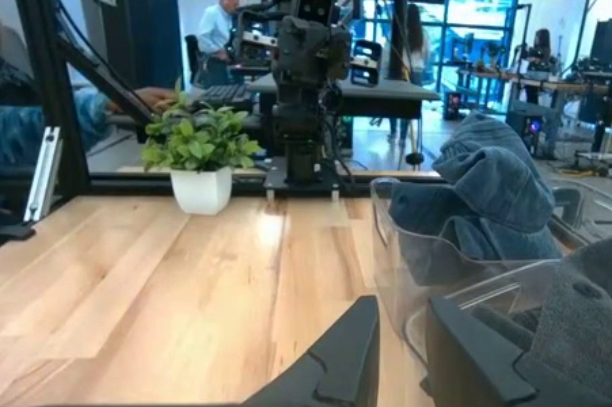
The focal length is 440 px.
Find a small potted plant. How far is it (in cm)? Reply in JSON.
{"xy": [200, 147], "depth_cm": 56.5}
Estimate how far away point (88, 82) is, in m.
0.660
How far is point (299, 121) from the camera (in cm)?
68.2
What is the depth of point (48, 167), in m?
0.628
